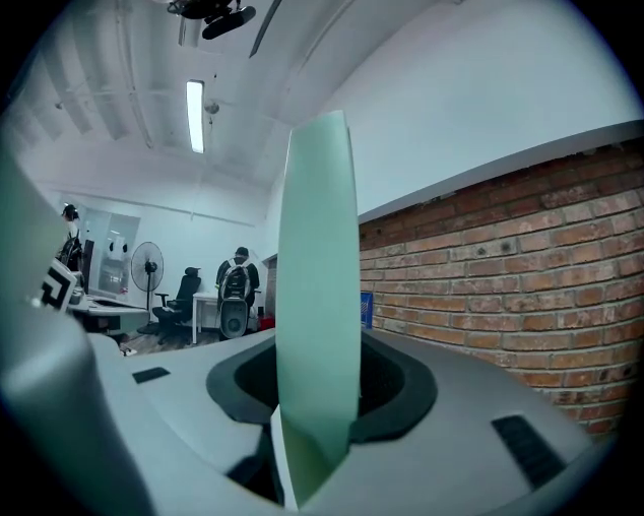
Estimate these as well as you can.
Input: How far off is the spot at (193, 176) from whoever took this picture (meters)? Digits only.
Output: 2.33
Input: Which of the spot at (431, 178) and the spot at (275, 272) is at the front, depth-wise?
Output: spot at (431, 178)
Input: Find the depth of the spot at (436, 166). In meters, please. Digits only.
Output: 0.41
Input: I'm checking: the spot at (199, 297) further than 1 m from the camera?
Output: yes
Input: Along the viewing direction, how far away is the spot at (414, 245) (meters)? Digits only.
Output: 0.60
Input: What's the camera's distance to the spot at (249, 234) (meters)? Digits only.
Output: 2.88
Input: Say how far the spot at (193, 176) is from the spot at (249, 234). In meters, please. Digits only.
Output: 1.69
